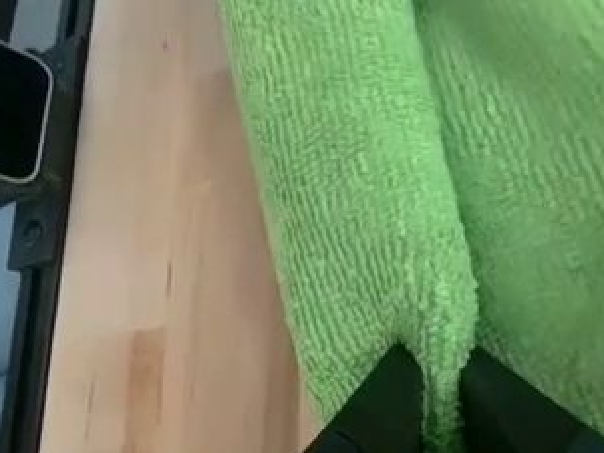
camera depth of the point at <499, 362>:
3.7 inches
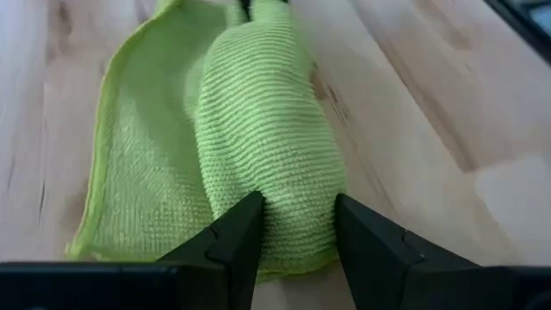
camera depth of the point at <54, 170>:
5.1 inches
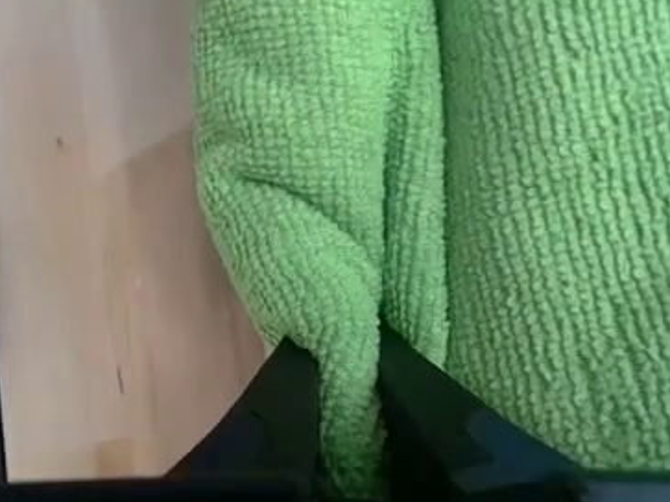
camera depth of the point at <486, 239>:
3.9 inches
